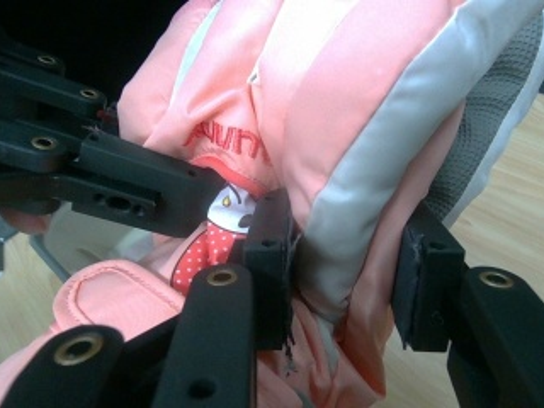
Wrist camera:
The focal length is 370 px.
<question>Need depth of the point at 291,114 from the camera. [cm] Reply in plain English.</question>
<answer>The estimated depth of the point at 291,114 from the camera is 8.4 cm.</answer>
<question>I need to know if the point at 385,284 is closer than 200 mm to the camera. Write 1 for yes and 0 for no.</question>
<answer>1</answer>
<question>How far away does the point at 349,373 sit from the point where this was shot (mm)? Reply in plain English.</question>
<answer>The depth of the point at 349,373 is 89 mm.</answer>
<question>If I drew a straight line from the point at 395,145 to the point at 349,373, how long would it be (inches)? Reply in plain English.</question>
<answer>The point at 395,145 and the point at 349,373 sit about 2.2 in from each other.</answer>
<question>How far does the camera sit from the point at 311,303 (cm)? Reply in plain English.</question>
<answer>The z-distance from the camera to the point at 311,303 is 9.1 cm.</answer>
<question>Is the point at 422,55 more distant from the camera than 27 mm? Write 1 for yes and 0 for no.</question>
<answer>1</answer>
